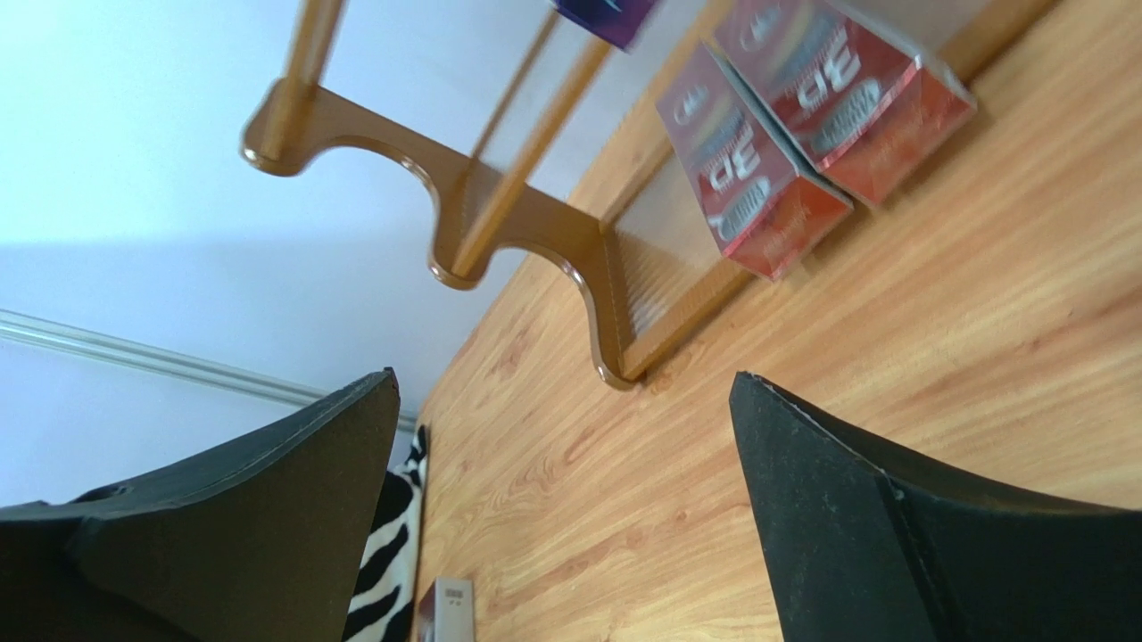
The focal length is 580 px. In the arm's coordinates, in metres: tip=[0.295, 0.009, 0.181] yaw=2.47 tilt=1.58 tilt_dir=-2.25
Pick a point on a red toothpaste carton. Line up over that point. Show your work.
Red toothpaste carton: pixel (771, 203)
Going straight down, the gripper lands at: (964, 511)
Gap right in the picture ≈ 0.005 m (as if seen from straight overhead; perspective puts the point's pixel left of the landing spot)
Gap up in the picture ≈ 0.138 m
Picture right, in the arm's axes = (cos(yaw), sin(yaw)) = (cos(2.47), sin(2.47)) = (-0.783, 0.622)
Picture up, in the arm's axes = (-sin(yaw), cos(yaw)) = (-0.622, -0.783)
Move = gap right * picture right + gap up * picture up = 0.005 * (-0.783, 0.622) + 0.138 * (-0.622, -0.783) = (-0.090, -0.105) m
Target = tip + move = (0.295, 0.009) + (-0.090, -0.105) = (0.205, -0.096) m
Distance to move = sqrt((-0.090)^2 + (-0.105)^2) = 0.138 m
Lined up to begin with (within 0.02 m)? 0.138 >= 0.02, so no
